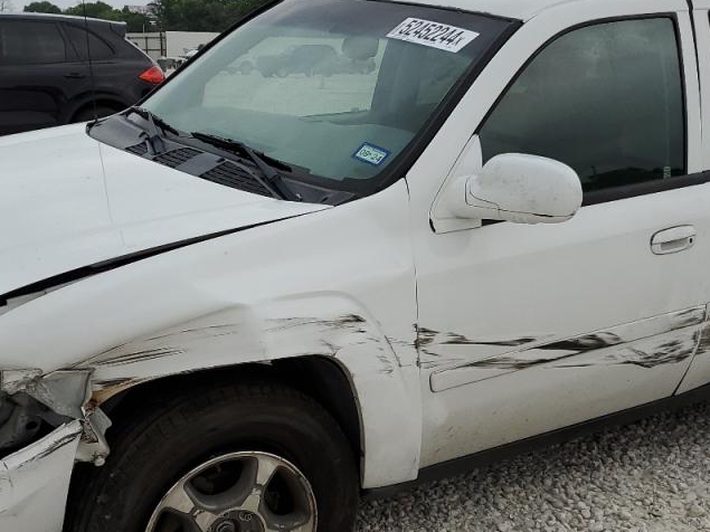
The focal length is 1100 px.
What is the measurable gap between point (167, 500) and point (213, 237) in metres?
0.67

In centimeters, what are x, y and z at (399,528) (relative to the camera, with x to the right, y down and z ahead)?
(15, 88, 364)

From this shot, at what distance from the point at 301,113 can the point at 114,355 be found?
4.07ft

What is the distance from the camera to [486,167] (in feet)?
9.69

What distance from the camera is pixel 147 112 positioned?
3993 millimetres

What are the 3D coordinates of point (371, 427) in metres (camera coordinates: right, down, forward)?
(0.05, 0.45, 3.01)

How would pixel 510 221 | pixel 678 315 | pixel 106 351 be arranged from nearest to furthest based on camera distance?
pixel 106 351 < pixel 510 221 < pixel 678 315

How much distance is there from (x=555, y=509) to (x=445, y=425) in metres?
0.83

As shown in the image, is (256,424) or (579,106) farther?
(579,106)

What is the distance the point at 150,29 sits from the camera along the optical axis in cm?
900

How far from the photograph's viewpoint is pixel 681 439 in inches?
175

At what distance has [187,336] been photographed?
2.64 metres

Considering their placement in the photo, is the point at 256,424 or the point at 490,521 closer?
the point at 256,424

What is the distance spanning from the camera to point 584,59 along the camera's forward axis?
3.42 meters

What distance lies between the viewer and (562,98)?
132 inches

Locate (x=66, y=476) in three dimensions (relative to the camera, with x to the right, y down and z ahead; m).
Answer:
(-0.68, 0.50, 2.57)

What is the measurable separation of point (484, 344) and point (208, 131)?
3.81 feet

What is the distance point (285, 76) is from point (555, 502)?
5.74 ft

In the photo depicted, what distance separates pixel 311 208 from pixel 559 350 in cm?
94

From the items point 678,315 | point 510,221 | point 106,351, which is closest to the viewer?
point 106,351

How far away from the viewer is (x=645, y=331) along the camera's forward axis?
11.7ft

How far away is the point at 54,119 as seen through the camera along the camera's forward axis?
1081 cm

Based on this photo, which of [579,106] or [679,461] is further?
[679,461]
